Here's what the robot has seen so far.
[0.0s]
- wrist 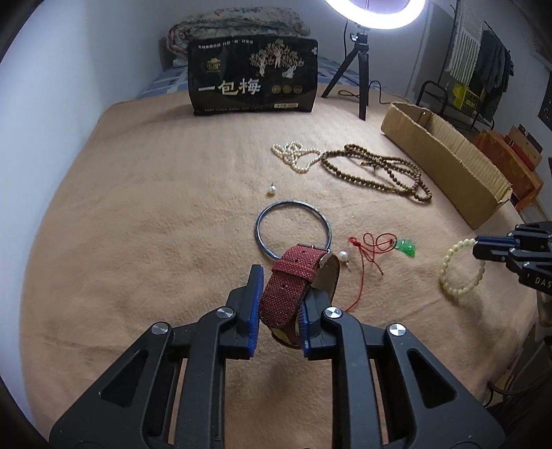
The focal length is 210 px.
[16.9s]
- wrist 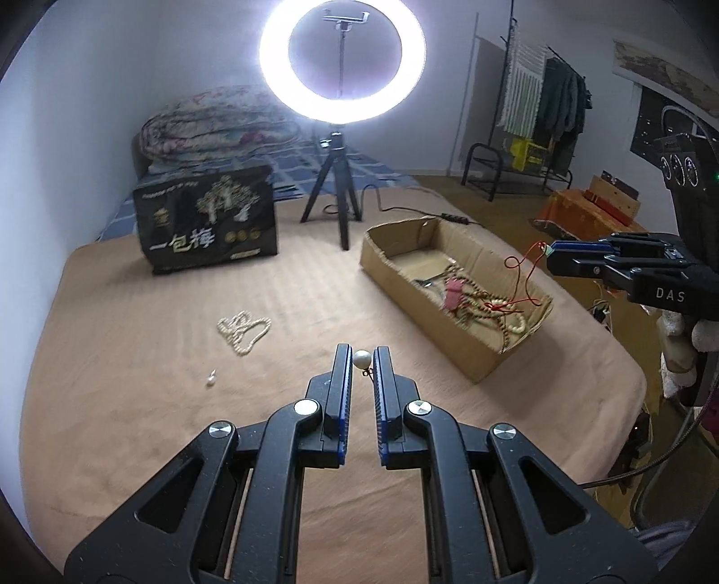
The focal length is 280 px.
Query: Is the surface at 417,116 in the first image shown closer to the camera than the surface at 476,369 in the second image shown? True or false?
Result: false
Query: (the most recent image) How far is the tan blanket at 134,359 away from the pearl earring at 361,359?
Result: ~30.9 centimeters
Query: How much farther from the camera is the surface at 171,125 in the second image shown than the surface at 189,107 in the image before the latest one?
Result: 38.1 centimeters
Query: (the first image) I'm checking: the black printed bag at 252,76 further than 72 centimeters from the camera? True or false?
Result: false
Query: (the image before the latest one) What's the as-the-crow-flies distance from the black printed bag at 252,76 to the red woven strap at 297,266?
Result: ~35.4 centimeters
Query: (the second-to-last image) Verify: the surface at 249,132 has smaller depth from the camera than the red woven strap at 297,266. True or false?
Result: false
